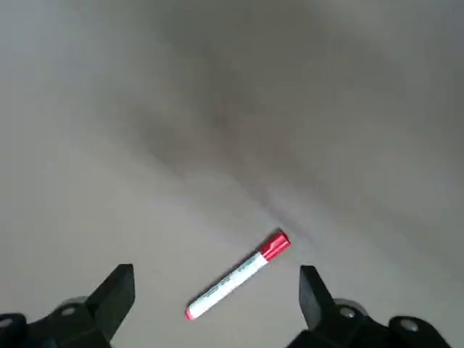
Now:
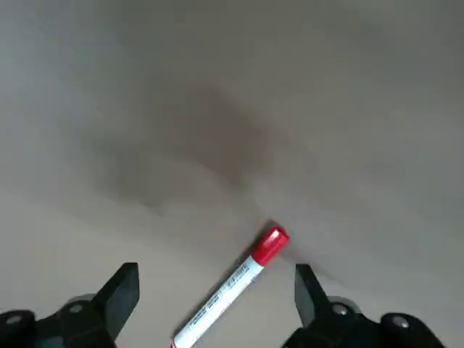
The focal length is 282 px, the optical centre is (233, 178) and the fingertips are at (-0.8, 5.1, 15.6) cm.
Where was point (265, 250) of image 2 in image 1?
[271, 249]
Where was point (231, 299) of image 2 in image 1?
[241, 282]
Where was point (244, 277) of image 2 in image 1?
[252, 267]
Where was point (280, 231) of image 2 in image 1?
[285, 237]
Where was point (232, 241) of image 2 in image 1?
[243, 237]
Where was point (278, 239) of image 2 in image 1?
[283, 242]
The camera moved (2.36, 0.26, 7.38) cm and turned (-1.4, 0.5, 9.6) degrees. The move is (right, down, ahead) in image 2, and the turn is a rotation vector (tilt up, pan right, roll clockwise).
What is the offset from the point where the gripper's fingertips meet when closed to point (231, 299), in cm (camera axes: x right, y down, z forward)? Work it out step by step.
In image 1: (241, 282)
Lens distortion: small
With the camera's turn undone = (241, 282) rotated by (1.4, -0.5, -9.6) degrees = (255, 272)
Parallax in y = 272 - 299 = -27 px
Pixels from centre = 272 - 178 = 94 px
Depth = (focal length * move down - pixels from centre * move ahead) / parallax = (282 * 0.26 - 94 * 7.38) / (-27) = (73.32 - 693.72) / (-27) = -620.4 / (-27) = 23.0 cm
Right of the camera = (x - centre x) * depth / focal length = (231 - 233) * 23.0 / 282 = -0.2 cm
Down from the camera = (y - centre y) * depth / focal length = (299 - 178) * 23.0 / 282 = 9.9 cm
From the fingertips = (right, down, depth) - fingertips = (-0.2, 9.9, 23.0) - (-0.8, 5.1, 15.6) = (0.6, 4.8, 7.4) cm
Would closing now pinch that exact spot? no
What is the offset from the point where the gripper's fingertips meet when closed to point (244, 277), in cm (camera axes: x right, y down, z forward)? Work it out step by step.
In image 1: (252, 267)
Lens distortion: small
With the camera's turn undone = (252, 267) rotated by (1.4, -0.5, -9.6) degrees = (263, 255)
Parallax in y = 255 - 277 = -22 px
Pixels from centre = 255 - 178 = 77 px
Depth = (focal length * move down - pixels from centre * move ahead) / parallax = (282 * 0.26 - 77 * 7.38) / (-22) = (73.32 - 568.26) / (-22) = -494.94 / (-22) = 22.5 cm
Right of the camera = (x - centre x) * depth / focal length = (244 - 233) * 22.5 / 282 = 0.9 cm
Down from the camera = (y - centre y) * depth / focal length = (277 - 178) * 22.5 / 282 = 7.9 cm
From the fingertips = (right, down, depth) - fingertips = (0.9, 7.9, 22.5) - (-0.8, 5.1, 15.6) = (1.7, 2.8, 6.9) cm
Would closing now pinch that exact spot? no
